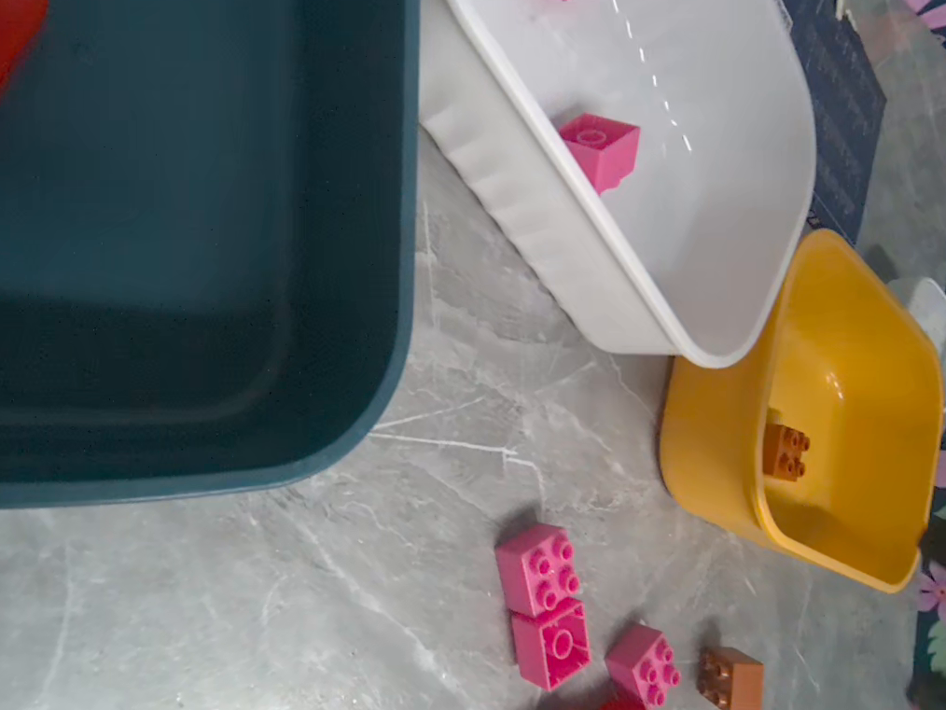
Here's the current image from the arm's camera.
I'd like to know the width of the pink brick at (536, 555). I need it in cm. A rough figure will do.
Probably around 4 centimetres.
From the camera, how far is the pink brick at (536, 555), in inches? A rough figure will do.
It's about 11 inches away.
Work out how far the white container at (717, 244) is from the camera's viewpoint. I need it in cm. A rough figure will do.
Close to 34 centimetres.
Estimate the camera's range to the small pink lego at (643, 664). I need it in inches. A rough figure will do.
Maybe 14 inches.
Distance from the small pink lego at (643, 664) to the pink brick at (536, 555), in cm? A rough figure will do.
Looks like 11 centimetres.
